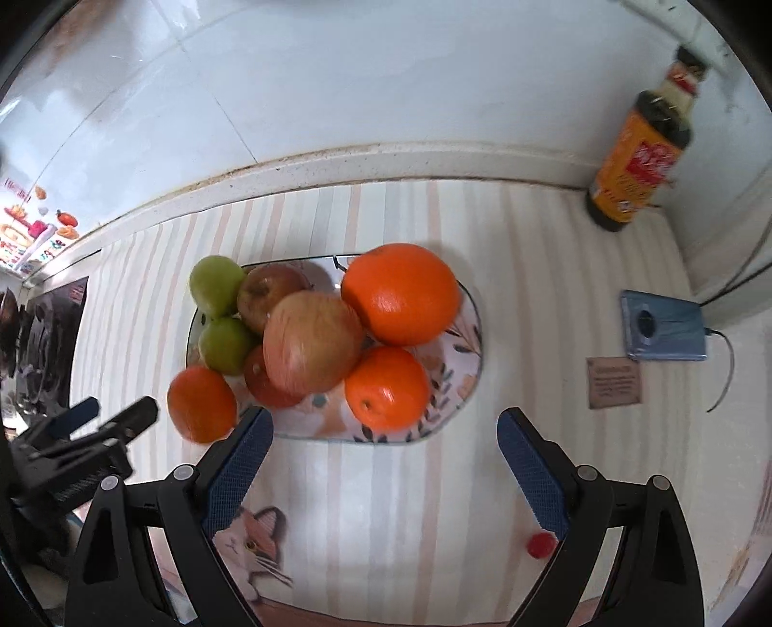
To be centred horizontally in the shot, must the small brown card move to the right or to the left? left
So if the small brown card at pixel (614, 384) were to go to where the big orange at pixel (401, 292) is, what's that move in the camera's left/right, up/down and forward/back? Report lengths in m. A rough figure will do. 0.21 m left, 0.08 m up, 0.03 m back
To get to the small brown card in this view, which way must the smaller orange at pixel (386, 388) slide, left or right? right
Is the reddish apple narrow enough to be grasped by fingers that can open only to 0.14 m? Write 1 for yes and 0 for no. 1
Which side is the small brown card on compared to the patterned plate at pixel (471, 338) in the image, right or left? right
